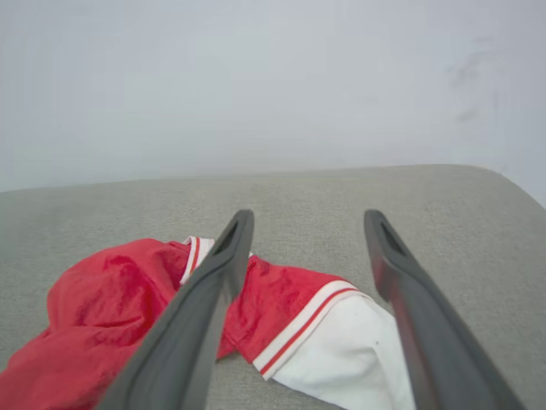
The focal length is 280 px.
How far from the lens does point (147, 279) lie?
0.237 m

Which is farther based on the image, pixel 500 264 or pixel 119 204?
pixel 119 204

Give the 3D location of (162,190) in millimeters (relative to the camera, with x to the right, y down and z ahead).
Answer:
(-181, -24, 478)

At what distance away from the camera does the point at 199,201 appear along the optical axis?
0.425 metres

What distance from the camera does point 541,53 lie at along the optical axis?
46.0 centimetres

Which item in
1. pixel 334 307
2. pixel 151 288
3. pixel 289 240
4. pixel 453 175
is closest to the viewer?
pixel 334 307

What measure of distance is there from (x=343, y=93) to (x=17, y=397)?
0.602 m

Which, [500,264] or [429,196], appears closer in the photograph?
[500,264]

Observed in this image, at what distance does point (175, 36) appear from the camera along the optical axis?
1.786 ft

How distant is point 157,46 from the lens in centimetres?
55.8

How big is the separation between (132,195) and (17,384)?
32.6 centimetres

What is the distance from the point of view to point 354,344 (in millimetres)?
187

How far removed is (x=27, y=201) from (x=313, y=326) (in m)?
0.571

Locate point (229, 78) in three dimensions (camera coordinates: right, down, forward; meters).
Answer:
(-0.088, -0.257, 0.573)

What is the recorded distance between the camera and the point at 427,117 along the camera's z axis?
1.839 feet

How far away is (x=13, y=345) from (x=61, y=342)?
5.24 inches

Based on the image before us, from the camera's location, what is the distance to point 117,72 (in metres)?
0.597

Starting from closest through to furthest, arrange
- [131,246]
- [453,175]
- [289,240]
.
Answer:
1. [131,246]
2. [289,240]
3. [453,175]

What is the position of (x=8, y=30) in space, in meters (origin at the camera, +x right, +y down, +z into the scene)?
(-0.536, -0.353, 0.577)

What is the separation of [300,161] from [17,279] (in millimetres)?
518

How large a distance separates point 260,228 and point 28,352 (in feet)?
0.739

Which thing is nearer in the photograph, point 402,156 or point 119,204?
point 119,204

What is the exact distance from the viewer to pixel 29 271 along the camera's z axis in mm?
347
